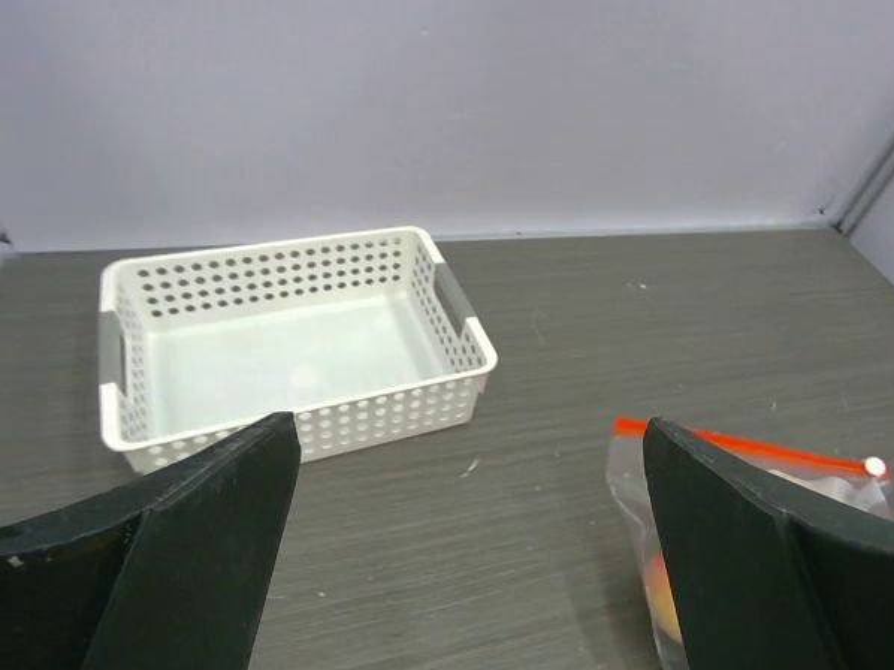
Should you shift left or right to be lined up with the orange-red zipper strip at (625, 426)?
Right
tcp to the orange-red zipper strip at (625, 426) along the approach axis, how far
0.151 metres
